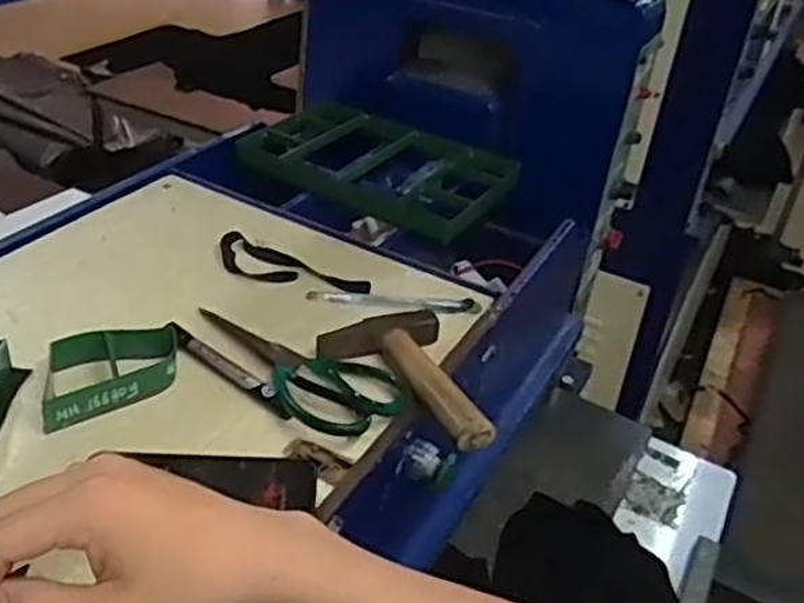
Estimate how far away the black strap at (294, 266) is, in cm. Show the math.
Edges: (221, 238), (368, 294)
Real size ≈ 15.4 cm
Size in the image = √((368 - 221)² + (294 - 238)²) = 157 px
Focal length ≈ 840 px
Distance from the camera = focal length × real size / size in the image = 840 × 15.4 / 157 = 82.4 cm
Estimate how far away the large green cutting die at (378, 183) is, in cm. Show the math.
Edges: (255, 131), (492, 208)
Real size ≈ 31.0 cm
Size in the image = √((492 - 255)² + (208 - 131)²) = 249 px
Distance from the camera = focal length × real size / size in the image = 840 × 31.0 / 249 = 104.6 cm
